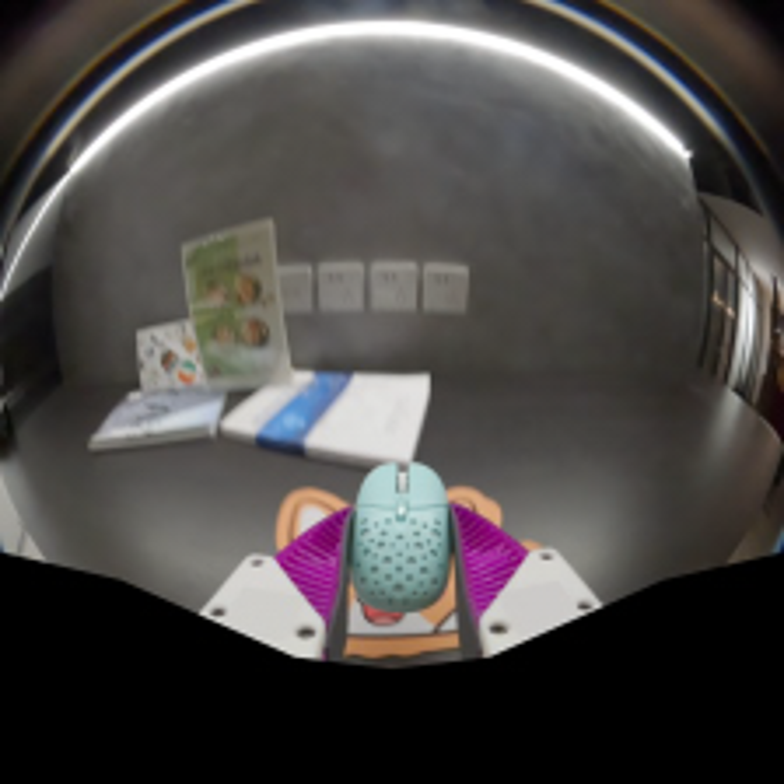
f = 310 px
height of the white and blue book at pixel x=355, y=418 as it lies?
roughly 3.3 centimeters

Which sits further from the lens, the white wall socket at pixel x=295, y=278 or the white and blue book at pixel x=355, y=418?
the white wall socket

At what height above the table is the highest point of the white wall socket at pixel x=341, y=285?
roughly 23.0 centimeters

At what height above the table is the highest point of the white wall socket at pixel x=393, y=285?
roughly 23.3 centimeters

